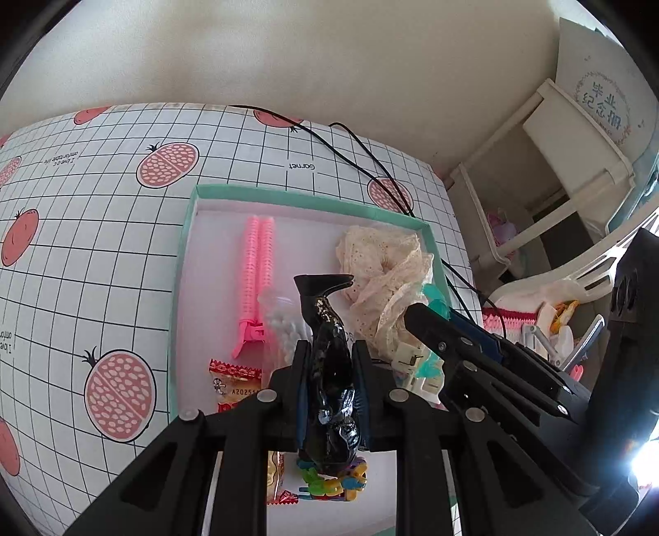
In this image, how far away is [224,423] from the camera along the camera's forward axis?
0.069 metres

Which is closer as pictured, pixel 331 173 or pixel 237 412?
pixel 237 412

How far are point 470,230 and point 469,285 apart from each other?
16.5cm

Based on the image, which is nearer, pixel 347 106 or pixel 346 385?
pixel 346 385

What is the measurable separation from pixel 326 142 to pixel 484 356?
0.287m

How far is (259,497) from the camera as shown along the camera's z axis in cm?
4.2

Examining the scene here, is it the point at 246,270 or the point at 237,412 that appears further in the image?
the point at 246,270

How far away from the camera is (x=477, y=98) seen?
0.934 ft

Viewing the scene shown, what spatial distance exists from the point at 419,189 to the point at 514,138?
0.254m

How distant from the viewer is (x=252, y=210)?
203 mm

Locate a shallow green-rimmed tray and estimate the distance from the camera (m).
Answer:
[183, 231], 0.157 m

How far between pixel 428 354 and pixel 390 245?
0.315ft

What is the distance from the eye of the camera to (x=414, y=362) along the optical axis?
6.74 inches

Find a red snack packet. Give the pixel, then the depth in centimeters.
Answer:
(233,384), 14.0 centimeters

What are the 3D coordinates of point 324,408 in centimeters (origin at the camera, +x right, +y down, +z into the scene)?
(-0.1, 5.3, 9.8)

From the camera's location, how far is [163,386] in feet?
0.453

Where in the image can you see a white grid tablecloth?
(103,231)

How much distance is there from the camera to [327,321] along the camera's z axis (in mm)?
120

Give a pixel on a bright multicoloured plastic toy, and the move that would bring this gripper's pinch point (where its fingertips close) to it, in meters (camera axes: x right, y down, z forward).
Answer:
(334, 483), offset (0.005, 0.090, -0.008)

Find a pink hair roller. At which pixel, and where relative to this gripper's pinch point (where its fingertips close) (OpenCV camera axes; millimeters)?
(258,264), offset (-47, -48, 41)

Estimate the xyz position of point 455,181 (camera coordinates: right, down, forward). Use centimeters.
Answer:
(25.8, -20.3, 42.9)

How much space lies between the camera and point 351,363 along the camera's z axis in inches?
4.40
